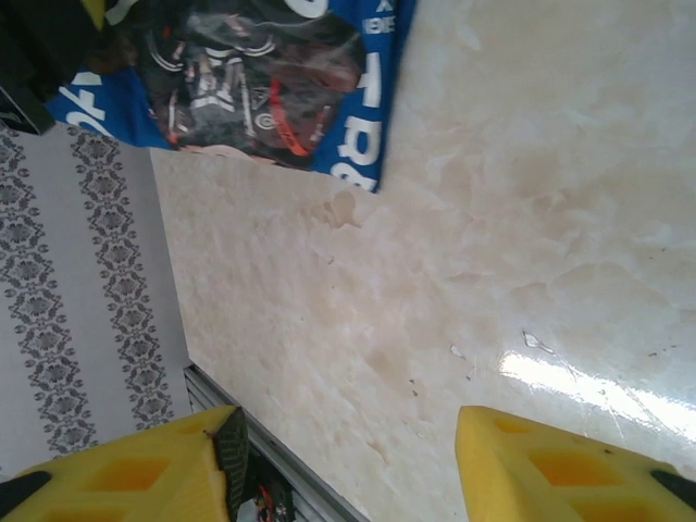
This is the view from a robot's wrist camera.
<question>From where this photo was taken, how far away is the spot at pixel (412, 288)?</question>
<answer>Depth: 26.9 cm.</answer>
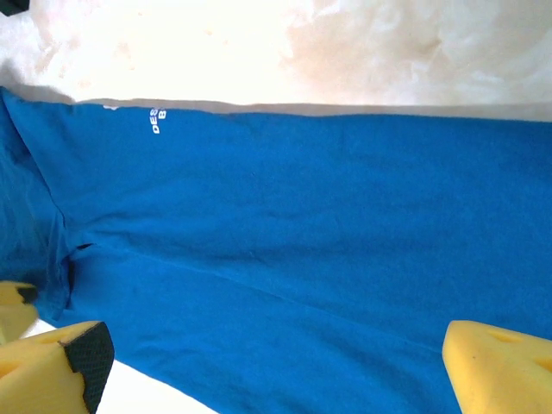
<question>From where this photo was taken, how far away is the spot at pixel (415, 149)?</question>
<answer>Depth: 17.7 cm.</answer>
